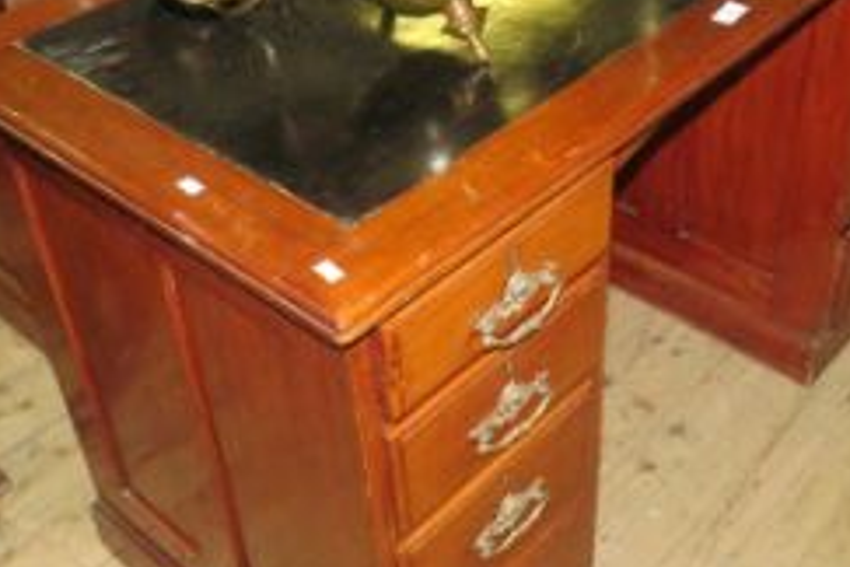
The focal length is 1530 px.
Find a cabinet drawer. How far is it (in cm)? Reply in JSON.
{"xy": [498, 404], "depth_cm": 176.9}
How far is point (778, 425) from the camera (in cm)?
266.5
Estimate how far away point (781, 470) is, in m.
2.576
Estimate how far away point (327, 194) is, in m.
1.600
